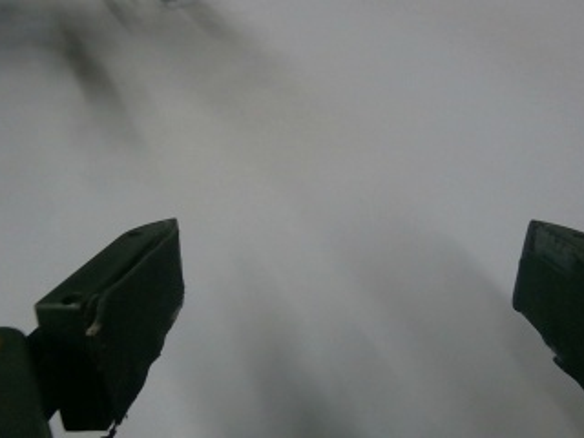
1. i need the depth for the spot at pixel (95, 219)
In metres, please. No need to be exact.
0.20 metres.
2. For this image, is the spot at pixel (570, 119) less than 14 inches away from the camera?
Yes.
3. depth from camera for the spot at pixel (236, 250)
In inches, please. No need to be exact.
7 inches.
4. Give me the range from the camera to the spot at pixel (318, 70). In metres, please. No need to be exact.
0.26 metres.
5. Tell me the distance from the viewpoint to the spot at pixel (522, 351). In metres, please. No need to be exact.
0.14 metres.
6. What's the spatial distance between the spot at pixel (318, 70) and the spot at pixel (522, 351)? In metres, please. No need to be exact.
0.20 metres.
